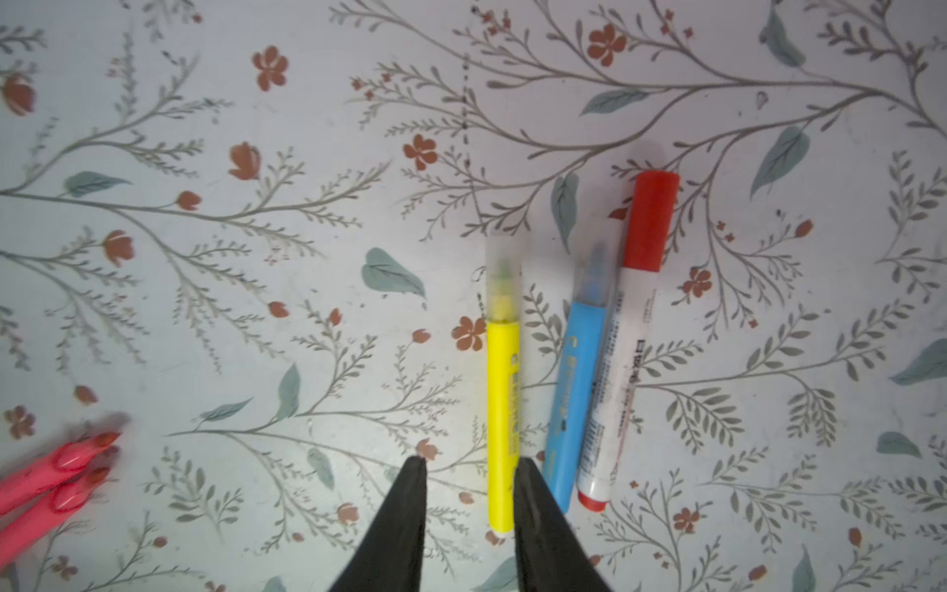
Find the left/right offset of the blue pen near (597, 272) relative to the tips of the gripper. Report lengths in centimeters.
5.6 centimeters to the right
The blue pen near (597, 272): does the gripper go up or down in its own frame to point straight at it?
up
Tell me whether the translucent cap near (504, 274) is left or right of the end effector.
right
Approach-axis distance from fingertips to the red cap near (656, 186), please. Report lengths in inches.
3.0 inches
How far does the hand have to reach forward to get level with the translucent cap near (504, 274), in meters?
0.079 meters
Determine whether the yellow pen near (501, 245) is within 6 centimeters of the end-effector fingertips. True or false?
false
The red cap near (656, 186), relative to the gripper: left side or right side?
right
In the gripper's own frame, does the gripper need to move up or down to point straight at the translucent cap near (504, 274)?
up
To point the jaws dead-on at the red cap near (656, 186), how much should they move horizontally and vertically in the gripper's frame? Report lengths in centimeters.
7.7 centimeters to the right and 6.2 centimeters up
